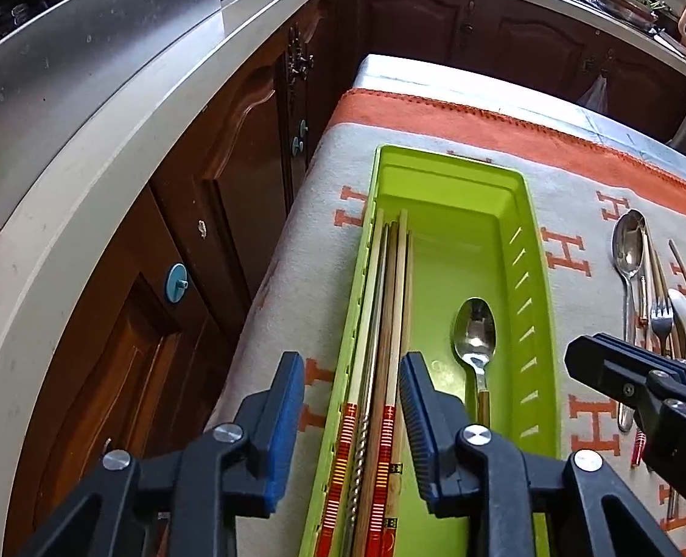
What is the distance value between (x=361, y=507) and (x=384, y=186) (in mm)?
230

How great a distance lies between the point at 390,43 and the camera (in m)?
0.840

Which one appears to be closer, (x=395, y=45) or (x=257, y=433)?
(x=257, y=433)

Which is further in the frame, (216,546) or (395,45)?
(395,45)

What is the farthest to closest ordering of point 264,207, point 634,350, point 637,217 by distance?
1. point 264,207
2. point 637,217
3. point 634,350

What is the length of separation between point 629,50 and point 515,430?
3.576ft

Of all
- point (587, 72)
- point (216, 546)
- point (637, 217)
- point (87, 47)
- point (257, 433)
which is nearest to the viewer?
point (216, 546)

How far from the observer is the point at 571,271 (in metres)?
0.267

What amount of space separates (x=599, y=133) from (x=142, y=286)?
58.8 cm

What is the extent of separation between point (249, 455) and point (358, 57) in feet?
3.407

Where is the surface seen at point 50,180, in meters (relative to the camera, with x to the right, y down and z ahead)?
(-0.173, -0.057, 0.166)

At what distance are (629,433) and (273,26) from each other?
20.73 inches

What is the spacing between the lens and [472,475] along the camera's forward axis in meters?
0.071

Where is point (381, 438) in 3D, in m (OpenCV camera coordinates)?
(0.021, 0.087, 0.189)

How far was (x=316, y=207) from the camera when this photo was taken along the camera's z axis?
28.9cm

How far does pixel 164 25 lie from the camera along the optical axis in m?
0.248

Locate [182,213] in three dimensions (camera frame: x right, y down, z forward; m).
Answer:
(-0.145, -0.058, 0.312)

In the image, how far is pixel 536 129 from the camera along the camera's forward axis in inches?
15.02

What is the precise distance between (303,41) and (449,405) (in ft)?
2.167

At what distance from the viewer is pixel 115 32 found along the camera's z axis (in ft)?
0.635

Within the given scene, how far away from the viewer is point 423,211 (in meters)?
0.290

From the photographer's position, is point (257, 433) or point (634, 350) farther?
point (634, 350)

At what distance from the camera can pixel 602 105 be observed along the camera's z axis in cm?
79.4
